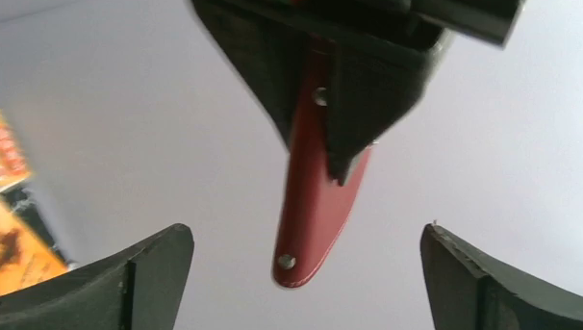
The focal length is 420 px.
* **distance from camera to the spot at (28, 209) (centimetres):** 63
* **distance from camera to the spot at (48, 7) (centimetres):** 61
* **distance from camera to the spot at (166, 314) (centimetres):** 13
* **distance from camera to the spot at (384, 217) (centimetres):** 74
